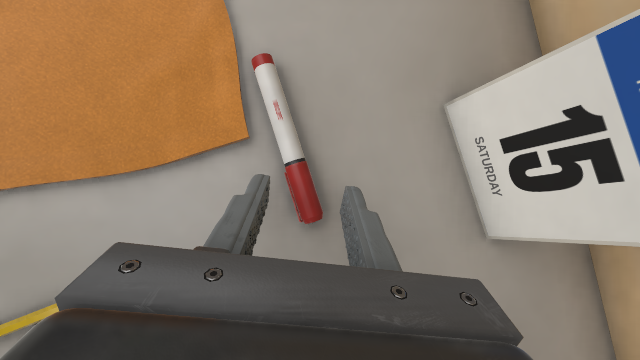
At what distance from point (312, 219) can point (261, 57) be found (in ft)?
0.426

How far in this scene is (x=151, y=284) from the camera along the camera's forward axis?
60 mm

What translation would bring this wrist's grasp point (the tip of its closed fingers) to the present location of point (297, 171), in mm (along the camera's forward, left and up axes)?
(27, 8, 15)

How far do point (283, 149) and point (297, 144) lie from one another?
1.1cm

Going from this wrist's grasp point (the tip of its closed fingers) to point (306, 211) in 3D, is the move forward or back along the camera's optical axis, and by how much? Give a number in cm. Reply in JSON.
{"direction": "forward", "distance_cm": 2.7}

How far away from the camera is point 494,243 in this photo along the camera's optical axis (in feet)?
0.766

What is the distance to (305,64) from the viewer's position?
0.710ft

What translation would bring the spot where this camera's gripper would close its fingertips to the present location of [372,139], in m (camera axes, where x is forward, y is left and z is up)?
(0.058, -0.055, 0.045)

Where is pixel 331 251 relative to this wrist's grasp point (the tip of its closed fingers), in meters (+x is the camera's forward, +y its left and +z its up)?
(0.045, -0.018, -0.050)

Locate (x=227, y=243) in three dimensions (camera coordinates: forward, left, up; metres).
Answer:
(0.095, 0.035, -0.024)

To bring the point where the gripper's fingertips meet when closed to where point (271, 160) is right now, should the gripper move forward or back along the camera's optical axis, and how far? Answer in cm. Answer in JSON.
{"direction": "forward", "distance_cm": 4.2}

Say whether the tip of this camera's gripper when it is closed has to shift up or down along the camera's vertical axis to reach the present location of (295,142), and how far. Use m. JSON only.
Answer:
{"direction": "up", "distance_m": 0.038}

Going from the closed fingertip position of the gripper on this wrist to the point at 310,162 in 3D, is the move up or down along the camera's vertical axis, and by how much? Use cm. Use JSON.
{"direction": "up", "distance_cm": 2.4}

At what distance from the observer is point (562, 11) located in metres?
0.234

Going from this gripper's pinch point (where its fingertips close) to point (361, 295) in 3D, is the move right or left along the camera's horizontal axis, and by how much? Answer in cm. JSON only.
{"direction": "right", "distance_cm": 2.0}

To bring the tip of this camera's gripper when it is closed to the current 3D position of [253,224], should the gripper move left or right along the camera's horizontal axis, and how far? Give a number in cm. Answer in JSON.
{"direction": "left", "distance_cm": 2.1}

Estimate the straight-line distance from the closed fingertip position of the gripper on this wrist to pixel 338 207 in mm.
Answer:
56

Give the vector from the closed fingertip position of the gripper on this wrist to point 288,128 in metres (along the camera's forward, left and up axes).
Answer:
(0.029, 0.015, 0.048)

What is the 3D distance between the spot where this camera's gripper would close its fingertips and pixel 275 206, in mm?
50
